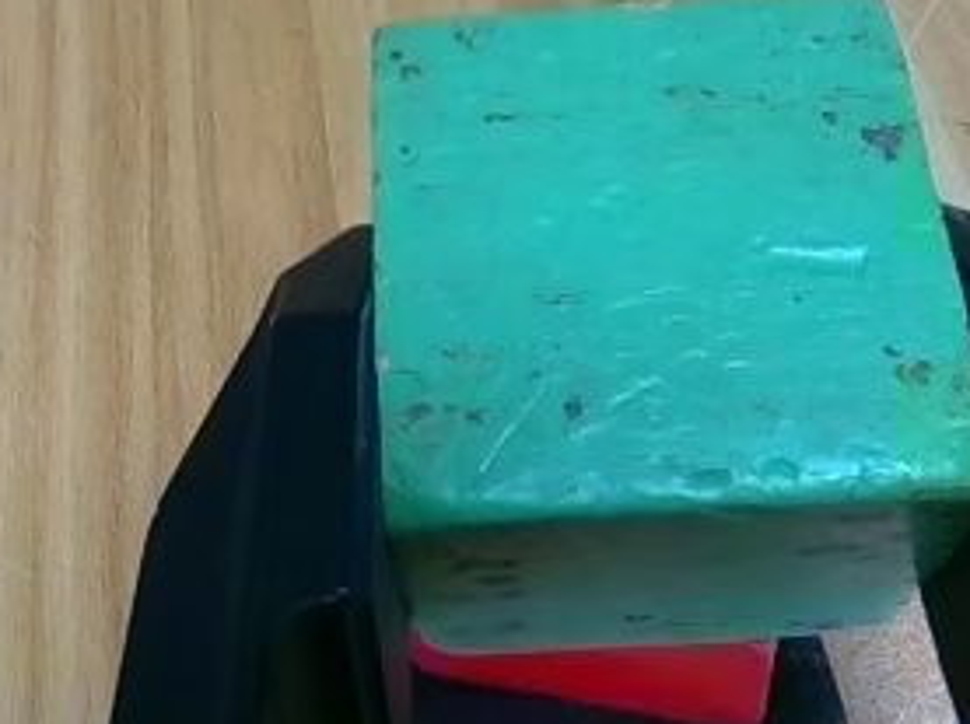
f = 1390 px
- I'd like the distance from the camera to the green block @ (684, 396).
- 9.6 cm
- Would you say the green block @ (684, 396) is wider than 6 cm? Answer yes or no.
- no
